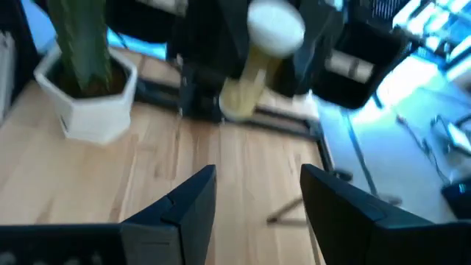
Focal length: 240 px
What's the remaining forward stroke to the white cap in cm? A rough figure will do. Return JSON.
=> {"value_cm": 3}
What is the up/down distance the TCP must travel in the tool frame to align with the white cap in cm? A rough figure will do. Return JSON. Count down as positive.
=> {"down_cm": -7}
